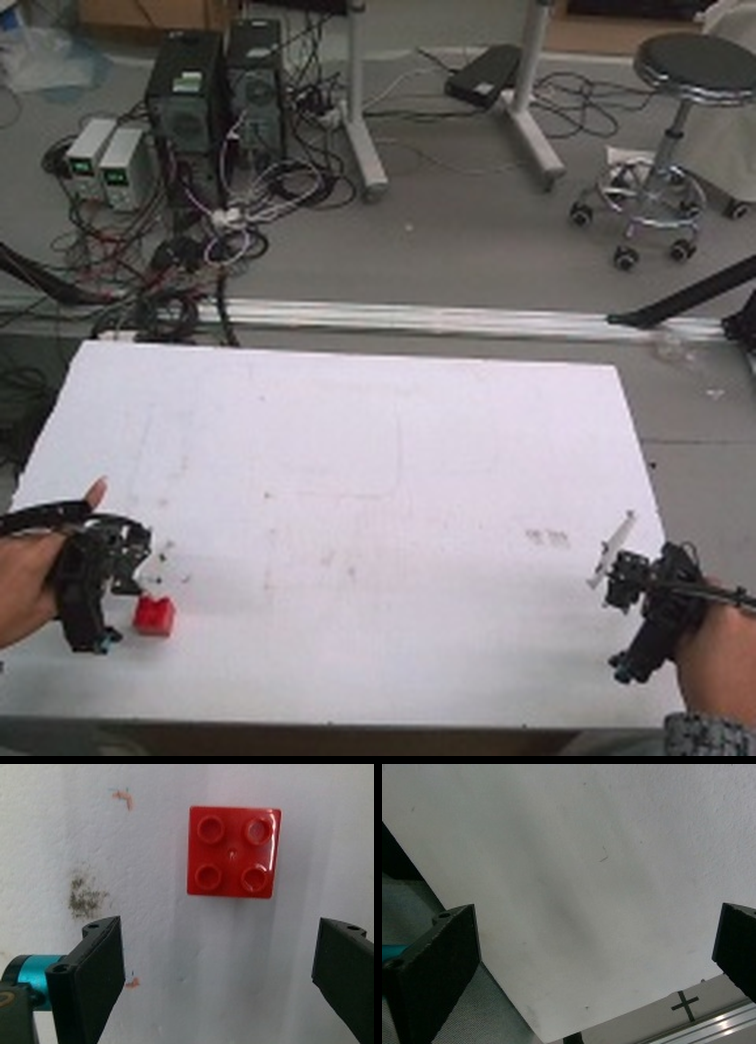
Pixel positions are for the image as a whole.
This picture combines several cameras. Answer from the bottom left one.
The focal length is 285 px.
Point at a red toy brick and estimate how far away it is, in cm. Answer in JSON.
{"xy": [233, 850], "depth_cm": 9.9}
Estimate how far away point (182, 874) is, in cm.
14.3
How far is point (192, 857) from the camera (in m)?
0.100
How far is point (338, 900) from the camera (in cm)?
14.1
